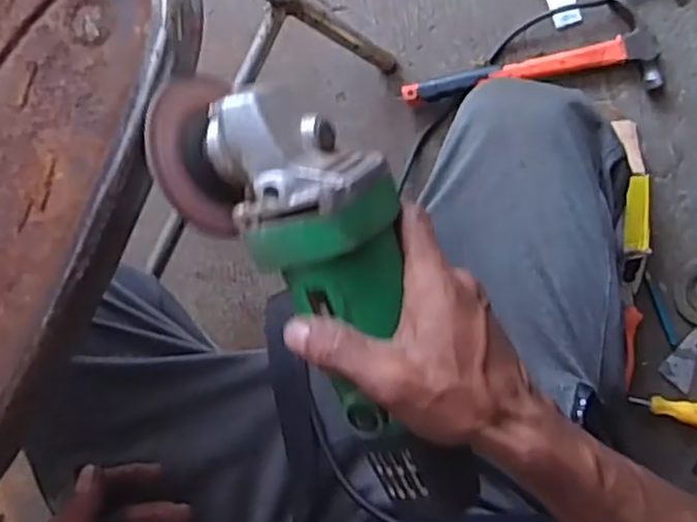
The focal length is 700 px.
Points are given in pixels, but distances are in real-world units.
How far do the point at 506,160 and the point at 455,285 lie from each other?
191 millimetres

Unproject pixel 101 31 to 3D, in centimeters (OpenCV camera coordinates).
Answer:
(-11.9, -11.4, 37.4)

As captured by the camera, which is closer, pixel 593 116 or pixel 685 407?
pixel 593 116

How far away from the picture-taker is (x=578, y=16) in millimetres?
693

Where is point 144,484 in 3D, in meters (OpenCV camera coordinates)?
(-0.139, 0.158, 0.536)

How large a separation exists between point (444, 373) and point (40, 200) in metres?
0.224

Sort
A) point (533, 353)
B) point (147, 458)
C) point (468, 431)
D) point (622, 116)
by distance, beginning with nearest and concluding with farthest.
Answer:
point (468, 431) < point (533, 353) < point (147, 458) < point (622, 116)

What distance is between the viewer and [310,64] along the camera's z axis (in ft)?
2.521

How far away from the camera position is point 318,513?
571 millimetres

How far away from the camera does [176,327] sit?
620 millimetres

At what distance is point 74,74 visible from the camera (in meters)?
0.380

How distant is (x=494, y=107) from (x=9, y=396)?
1.183ft

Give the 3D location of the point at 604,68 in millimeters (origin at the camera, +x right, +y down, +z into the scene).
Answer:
(268, -201, 693)

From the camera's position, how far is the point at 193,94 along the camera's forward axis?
37.5 cm

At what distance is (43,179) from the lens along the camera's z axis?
1.279 feet

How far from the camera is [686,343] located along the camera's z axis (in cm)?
70.7

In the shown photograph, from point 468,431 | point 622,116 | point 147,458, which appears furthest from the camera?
point 622,116

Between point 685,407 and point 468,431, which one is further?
point 685,407

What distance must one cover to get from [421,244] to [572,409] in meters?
0.195

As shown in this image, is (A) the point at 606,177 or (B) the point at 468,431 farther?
(A) the point at 606,177

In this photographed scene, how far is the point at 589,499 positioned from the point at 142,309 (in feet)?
1.263

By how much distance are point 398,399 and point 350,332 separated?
40 mm

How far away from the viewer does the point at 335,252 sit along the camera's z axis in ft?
1.115
